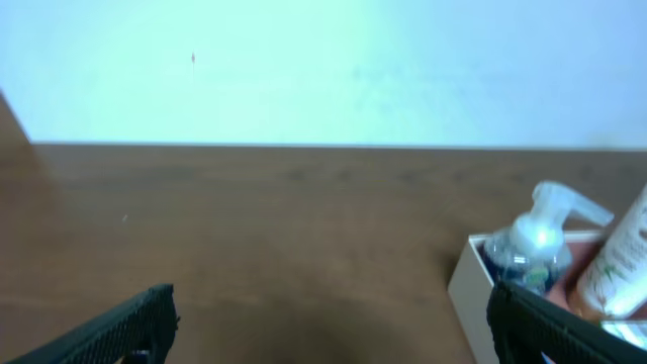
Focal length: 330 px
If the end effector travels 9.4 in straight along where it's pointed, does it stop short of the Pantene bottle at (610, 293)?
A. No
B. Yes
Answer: A
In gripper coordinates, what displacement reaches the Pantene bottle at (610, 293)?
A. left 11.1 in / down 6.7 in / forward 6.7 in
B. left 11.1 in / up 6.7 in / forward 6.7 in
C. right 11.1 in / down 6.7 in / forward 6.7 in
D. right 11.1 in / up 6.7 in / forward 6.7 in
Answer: C
